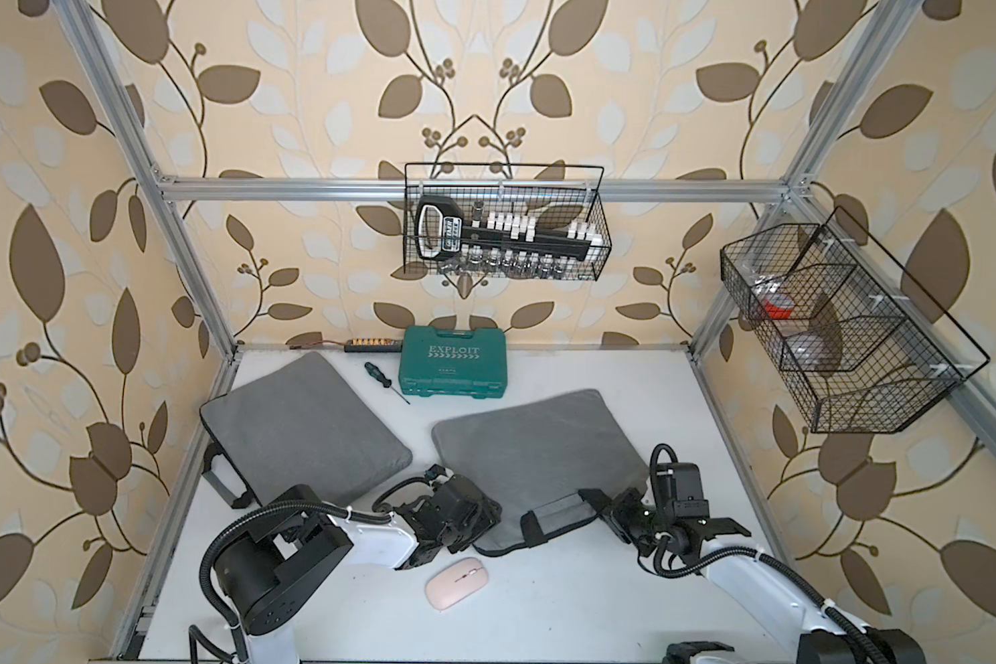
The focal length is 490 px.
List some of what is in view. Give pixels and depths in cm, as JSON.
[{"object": "pink computer mouse", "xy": [456, 579], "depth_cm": 85.2}, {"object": "black screwdriver bit holder", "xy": [353, 343], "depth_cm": 122.4}, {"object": "black socket rail set", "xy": [439, 226], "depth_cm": 86.0}, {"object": "green tool case", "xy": [437, 362], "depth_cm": 115.2}, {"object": "green black screwdriver", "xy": [370, 367], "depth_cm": 117.6}, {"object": "red item in basket", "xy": [774, 312], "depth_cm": 83.6}]
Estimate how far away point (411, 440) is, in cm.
105.7
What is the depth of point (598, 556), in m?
0.897
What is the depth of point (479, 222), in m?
0.841
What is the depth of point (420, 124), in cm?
86.6
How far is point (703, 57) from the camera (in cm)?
78.4
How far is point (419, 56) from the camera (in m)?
0.789
